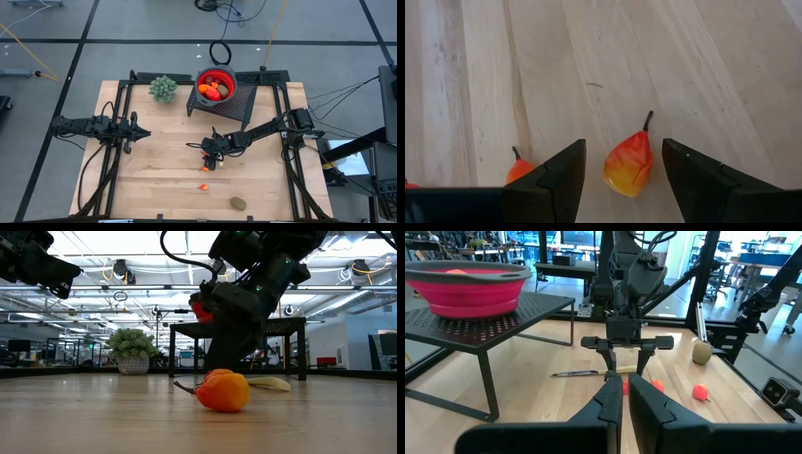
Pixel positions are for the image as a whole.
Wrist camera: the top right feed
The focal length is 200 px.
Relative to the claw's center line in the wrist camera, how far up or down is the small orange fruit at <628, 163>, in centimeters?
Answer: 0.7 cm down
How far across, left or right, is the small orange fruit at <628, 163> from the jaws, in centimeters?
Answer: 0.2 cm to the right
